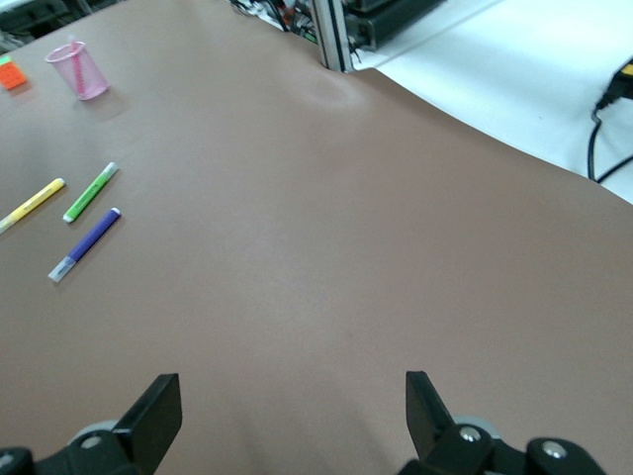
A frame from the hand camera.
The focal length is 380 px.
How long is the pink cup at pixel (75, 64) physically? Roughly 13.1 cm.
Please work out how wide the pink cup at pixel (75, 64) is. I'd say 7.6 cm.
Depth estimate for the pink cup at pixel (75, 64), please. Depth: 85.9 cm.
